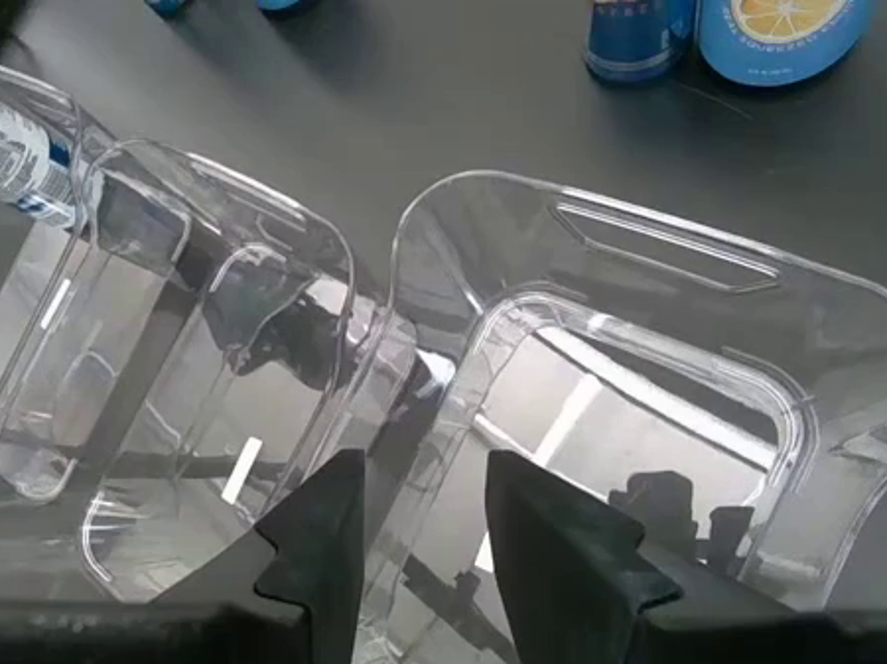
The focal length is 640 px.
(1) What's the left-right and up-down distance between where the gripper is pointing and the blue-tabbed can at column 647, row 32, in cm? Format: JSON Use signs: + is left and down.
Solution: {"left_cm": -11, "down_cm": -9}
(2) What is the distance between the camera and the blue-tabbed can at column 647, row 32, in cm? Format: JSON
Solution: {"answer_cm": 28}
